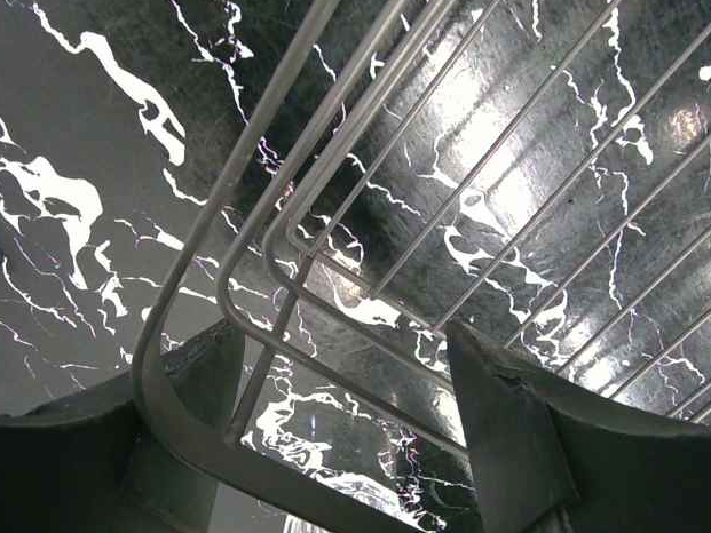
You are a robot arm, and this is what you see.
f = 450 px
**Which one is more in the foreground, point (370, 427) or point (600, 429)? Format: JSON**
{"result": "point (600, 429)"}

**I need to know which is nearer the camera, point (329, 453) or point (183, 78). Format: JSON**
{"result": "point (183, 78)"}

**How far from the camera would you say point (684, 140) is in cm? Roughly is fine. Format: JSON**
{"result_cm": 18}

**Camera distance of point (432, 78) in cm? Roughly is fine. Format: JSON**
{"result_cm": 17}

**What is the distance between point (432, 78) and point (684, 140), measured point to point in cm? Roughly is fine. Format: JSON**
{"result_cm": 11}

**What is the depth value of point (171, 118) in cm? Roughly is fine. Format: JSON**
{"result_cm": 17}

